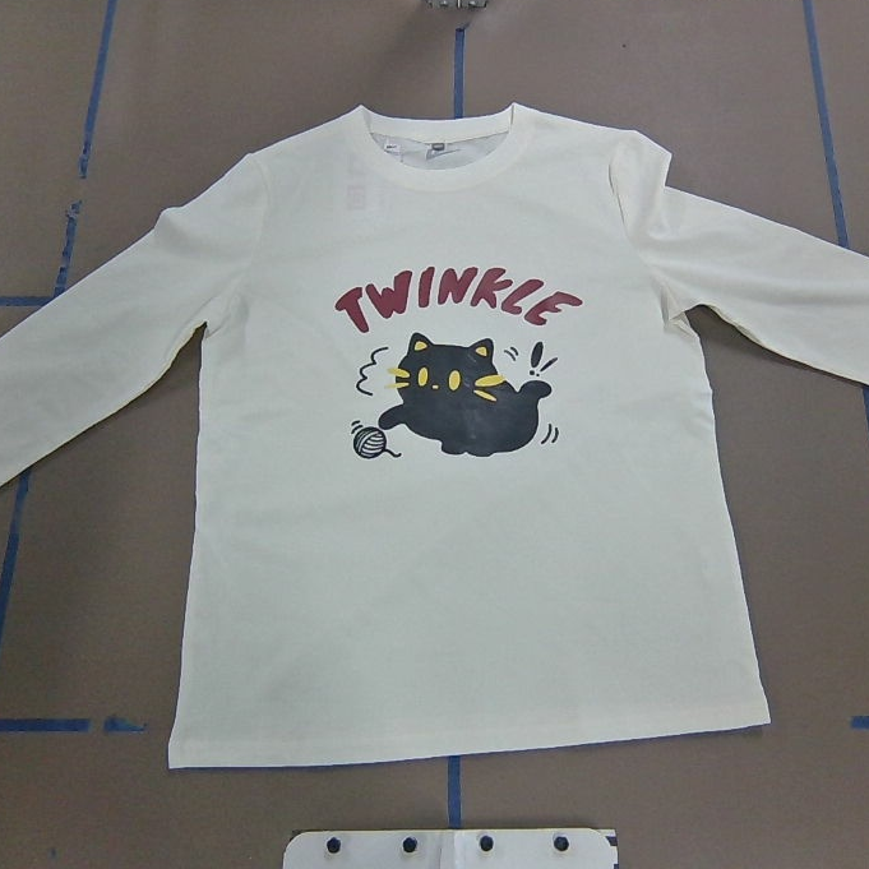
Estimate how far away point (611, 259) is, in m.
0.91
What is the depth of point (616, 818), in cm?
73.4
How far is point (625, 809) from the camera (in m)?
0.74
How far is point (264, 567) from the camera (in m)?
0.80
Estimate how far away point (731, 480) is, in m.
0.83
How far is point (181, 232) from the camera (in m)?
0.90
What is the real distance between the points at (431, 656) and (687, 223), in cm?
50.6
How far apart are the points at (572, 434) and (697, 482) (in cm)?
12.4
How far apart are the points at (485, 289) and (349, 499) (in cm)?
25.4
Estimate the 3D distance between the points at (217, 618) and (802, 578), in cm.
52.3
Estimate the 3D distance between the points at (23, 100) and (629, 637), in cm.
85.4
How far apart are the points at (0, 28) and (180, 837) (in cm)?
89.3
